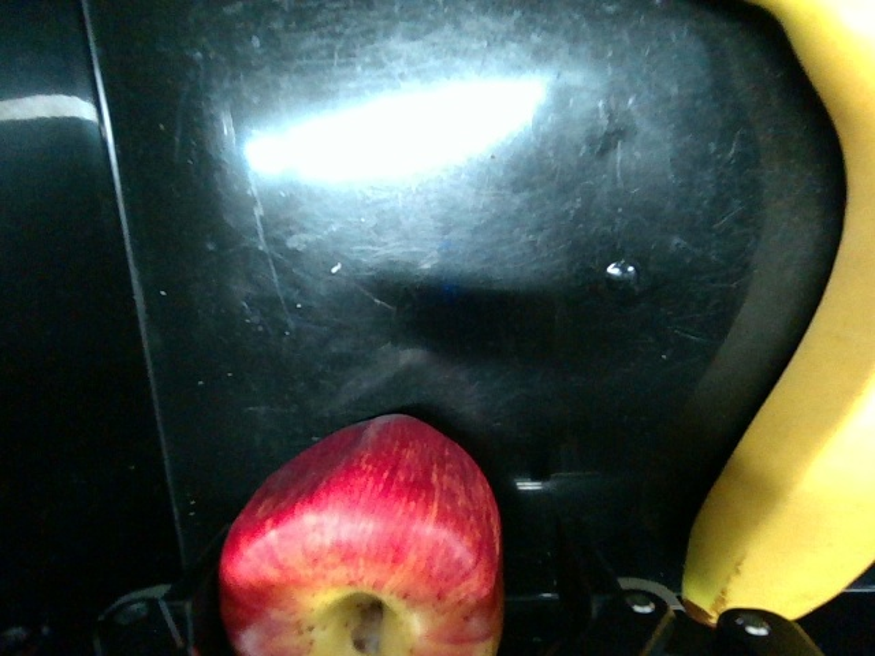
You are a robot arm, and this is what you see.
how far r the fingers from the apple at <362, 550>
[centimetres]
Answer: 5.7 cm, roughly.
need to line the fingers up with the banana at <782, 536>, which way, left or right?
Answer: I'd say right.
